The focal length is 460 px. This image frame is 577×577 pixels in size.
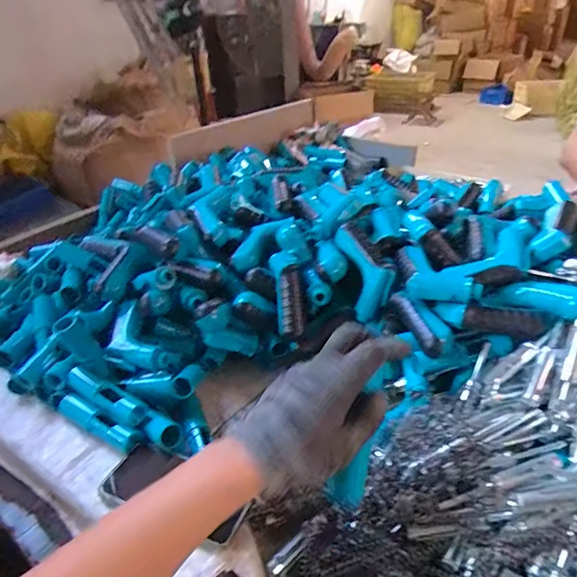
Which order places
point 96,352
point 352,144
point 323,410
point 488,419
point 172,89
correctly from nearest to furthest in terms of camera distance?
point 323,410 < point 488,419 < point 96,352 < point 352,144 < point 172,89

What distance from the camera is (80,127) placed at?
94.37 inches

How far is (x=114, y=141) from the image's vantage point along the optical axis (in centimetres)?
239.2

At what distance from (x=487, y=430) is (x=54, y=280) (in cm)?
66.7

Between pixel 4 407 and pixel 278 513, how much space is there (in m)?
0.388

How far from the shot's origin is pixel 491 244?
62.9 centimetres

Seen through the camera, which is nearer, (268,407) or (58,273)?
(268,407)

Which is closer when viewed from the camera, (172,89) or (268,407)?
(268,407)

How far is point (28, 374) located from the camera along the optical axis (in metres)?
0.593

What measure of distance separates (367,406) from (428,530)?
18.7cm

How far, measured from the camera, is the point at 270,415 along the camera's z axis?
0.335m

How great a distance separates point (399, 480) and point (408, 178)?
0.890 m

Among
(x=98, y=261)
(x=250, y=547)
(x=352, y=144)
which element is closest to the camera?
(x=250, y=547)

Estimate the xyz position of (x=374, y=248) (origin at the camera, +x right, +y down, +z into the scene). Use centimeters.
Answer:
(12.2, -5.6, 65.0)

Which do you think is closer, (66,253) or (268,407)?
(268,407)

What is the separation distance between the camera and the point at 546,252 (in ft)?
1.985

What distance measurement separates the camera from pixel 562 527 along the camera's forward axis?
1.358ft

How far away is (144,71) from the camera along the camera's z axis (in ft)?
8.224

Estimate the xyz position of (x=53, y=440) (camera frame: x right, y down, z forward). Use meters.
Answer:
(-0.282, 0.182, 0.546)

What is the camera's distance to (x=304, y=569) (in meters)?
0.441

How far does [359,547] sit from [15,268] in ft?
2.378

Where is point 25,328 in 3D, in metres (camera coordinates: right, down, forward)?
(-0.387, 0.058, 0.671)

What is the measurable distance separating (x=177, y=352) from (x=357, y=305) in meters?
0.262
